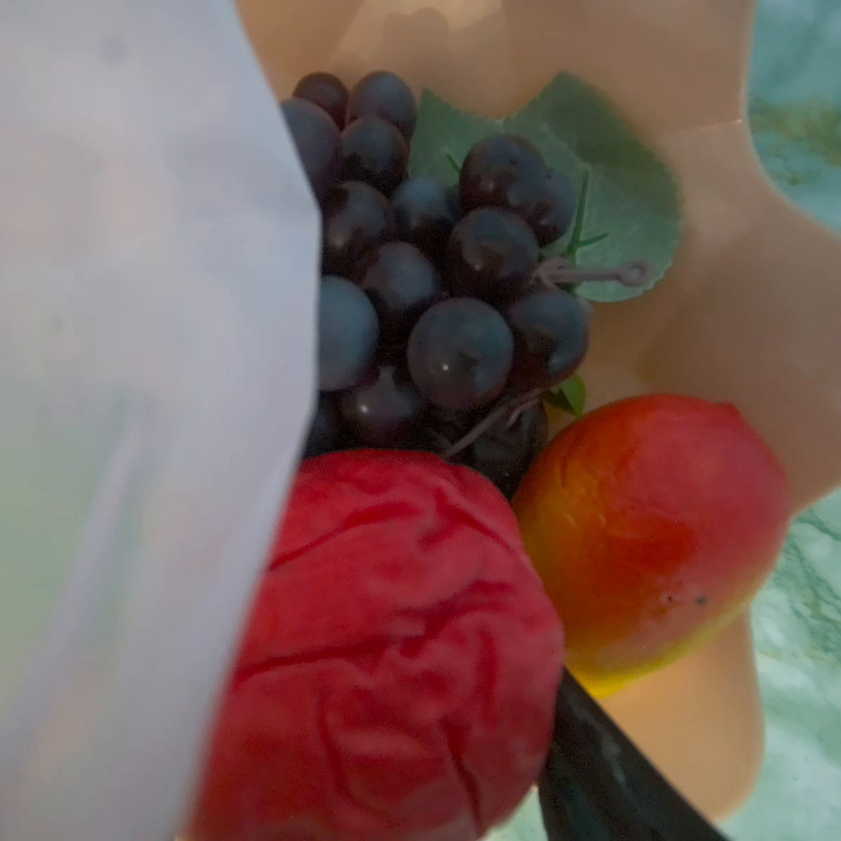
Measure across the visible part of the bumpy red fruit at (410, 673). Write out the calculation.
Actual span ≈ 4.2 cm
Opposite edges: (248, 630), (555, 712)
Span in the image = √((555 - 248)² + (712 - 630)²) = 318 px
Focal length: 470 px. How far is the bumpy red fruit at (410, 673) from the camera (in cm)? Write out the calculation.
Depth = focal length × actual span / span in the image = 470 × 4.2 / 318 = 6.2 cm
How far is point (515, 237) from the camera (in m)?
0.090
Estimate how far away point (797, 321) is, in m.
0.104
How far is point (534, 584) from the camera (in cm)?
6.6
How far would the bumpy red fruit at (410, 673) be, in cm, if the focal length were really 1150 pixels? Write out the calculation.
Depth = focal length × actual span / span in the image = 1150 × 4.2 / 318 = 15.2 cm
